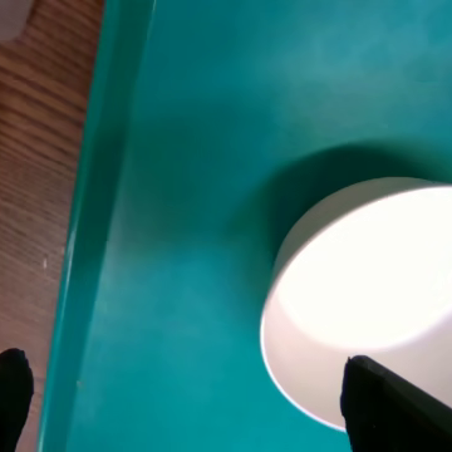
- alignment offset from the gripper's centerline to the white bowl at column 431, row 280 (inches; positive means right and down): [+4.6, +1.4]
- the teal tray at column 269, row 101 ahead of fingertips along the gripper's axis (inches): 4.2
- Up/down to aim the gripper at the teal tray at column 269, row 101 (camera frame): up
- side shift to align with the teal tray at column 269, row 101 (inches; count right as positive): +1.4
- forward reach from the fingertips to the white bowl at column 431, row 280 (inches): 3.6
